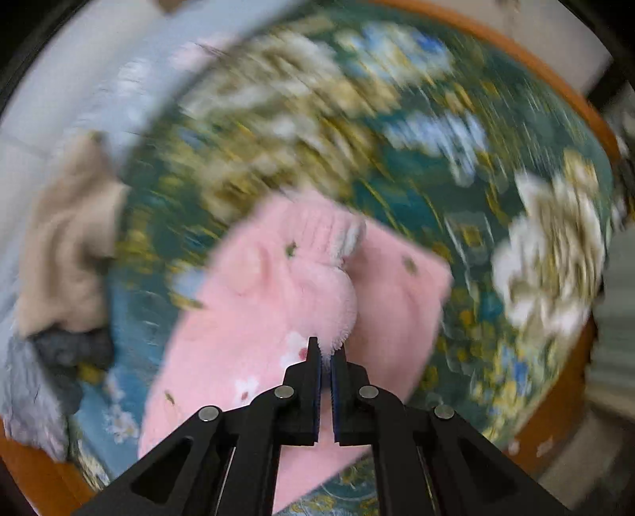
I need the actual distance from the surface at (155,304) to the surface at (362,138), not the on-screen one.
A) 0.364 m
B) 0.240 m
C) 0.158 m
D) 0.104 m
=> A)
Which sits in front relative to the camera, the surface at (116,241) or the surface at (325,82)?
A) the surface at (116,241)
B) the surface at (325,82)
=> B)
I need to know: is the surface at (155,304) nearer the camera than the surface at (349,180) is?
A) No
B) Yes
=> A)
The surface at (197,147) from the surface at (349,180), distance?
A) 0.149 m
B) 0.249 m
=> B)
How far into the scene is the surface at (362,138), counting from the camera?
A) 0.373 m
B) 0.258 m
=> B)
